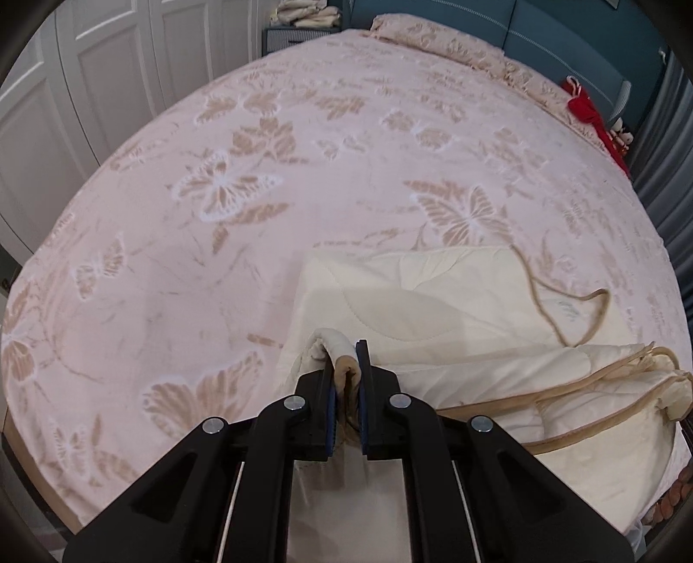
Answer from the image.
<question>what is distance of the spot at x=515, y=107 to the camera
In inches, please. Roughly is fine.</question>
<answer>24 in</answer>
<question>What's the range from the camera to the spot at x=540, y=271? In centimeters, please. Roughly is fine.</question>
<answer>26 cm</answer>
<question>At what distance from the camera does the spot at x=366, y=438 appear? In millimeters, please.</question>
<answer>65 mm</answer>
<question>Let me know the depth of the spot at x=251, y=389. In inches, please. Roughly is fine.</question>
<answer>6 in</answer>
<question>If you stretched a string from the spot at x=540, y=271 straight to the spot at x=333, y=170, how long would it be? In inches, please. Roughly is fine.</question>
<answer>11 in</answer>
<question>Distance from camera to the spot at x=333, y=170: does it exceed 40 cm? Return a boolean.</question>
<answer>false</answer>
